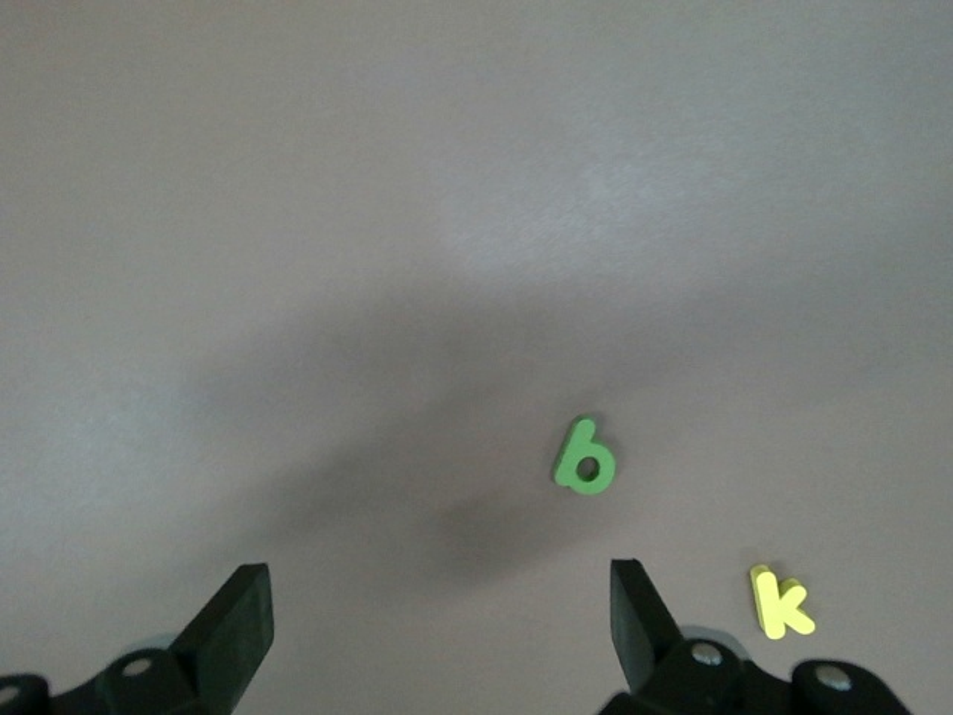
The planar move that aligns the end effector with the small green foam letter located at <587, 462> is 0.06 metres right and 0.00 metres up.
Seen from the camera, the small green foam letter located at <587, 462> lies at a depth of 0.26 metres.
